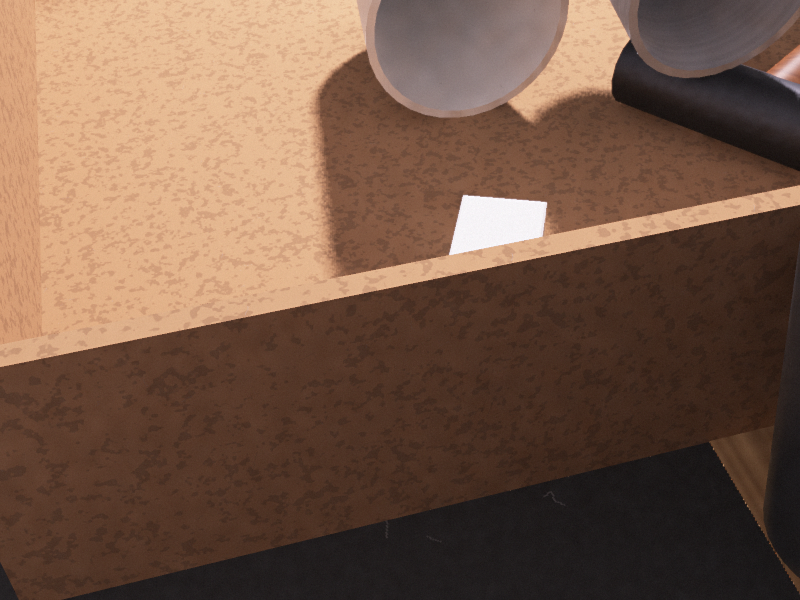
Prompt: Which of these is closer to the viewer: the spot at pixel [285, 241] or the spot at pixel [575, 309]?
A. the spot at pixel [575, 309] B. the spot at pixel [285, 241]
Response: A. the spot at pixel [575, 309]

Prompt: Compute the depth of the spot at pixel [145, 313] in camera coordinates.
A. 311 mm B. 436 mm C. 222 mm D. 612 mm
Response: A. 311 mm

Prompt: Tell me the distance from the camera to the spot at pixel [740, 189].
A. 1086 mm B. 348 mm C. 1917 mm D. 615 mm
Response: B. 348 mm

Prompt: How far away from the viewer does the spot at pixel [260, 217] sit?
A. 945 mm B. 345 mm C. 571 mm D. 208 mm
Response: B. 345 mm

